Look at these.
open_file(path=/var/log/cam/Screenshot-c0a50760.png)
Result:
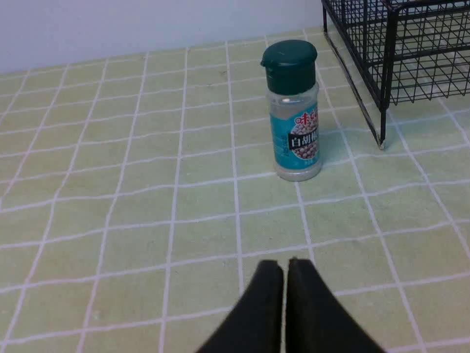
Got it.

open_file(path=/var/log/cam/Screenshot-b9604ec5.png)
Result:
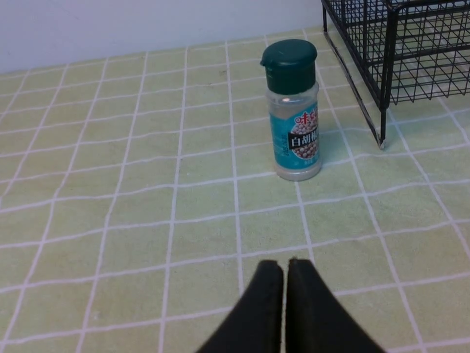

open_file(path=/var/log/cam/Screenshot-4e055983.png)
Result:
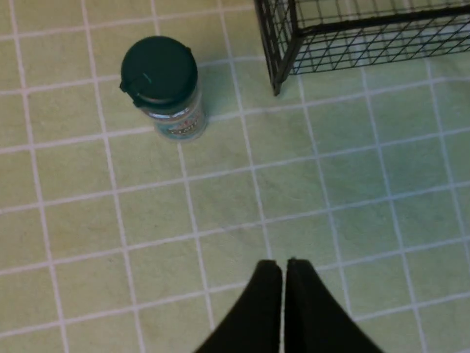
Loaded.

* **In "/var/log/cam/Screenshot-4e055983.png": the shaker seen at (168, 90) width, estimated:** 3.4 centimeters
